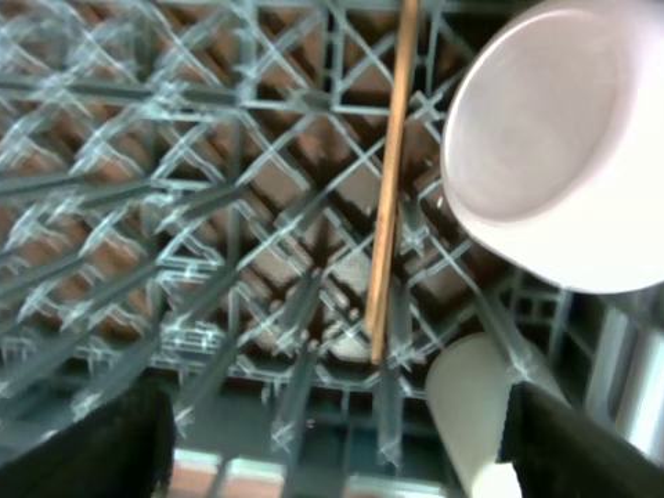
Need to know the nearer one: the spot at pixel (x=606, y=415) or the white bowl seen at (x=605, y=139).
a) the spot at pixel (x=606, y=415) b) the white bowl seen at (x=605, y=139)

b

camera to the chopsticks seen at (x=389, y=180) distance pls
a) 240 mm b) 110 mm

a

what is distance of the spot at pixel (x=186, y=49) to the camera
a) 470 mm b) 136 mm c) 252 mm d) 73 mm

c

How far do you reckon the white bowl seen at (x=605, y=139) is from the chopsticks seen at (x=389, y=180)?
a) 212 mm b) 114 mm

b

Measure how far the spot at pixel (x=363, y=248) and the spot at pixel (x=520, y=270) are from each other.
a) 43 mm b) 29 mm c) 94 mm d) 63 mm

c

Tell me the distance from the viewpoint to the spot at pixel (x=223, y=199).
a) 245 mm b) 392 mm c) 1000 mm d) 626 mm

a

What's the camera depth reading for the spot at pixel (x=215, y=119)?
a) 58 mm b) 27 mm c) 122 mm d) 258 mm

d

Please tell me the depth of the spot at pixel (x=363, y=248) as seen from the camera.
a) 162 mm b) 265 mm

b

